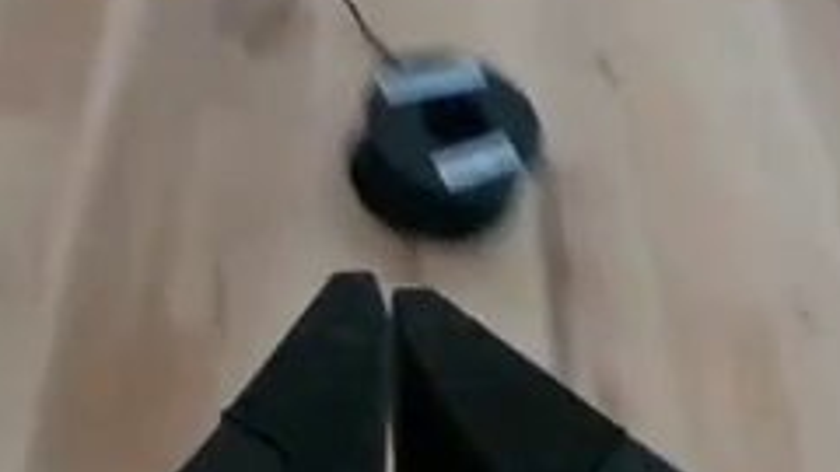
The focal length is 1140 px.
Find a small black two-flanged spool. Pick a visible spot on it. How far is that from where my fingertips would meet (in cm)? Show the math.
Where the fingertips would meet: pixel (391, 328), depth ≈ 10.9 cm
Small black two-flanged spool: pixel (442, 162), depth ≈ 40.5 cm
Forward = object depth - fingertip depth = 40.5 - 10.9 = 29.6 cm
Right of the fingertips ≈ 4.7 cm
Down from the fingertips ≈ -0.9 cm
Straight-line distance = sqrt(forward^2 + right^2 + down^2) = sqrt(29.6^2 + 4.7^2 + (-0.9)^2) = 30.0 cm
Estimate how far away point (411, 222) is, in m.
0.419
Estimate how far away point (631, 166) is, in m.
0.463
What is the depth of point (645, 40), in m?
0.513
